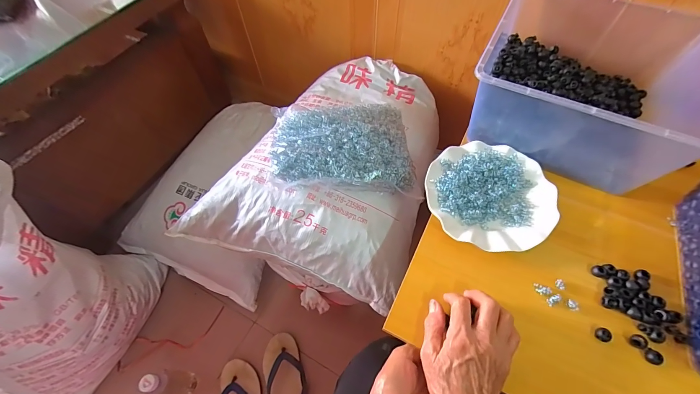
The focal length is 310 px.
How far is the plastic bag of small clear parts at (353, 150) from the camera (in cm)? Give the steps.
Opposite edges: (269, 153), (414, 166)
Physical span ≈ 28.2 cm
Span in pixels = √((414 − 269)² + (166 − 153)²) = 146 px
Distance = focal length × physical span / span in pixels = 310 × 28.2 / 146 = 59.9 cm
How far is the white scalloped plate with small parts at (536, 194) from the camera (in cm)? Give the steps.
Opposite edges: (425, 197), (558, 197)
Physical span ≈ 20.0 cm
Span in pixels = 558 − 425 = 133 px
Distance = focal length × physical span / span in pixels = 310 × 20.0 / 133 = 46.6 cm
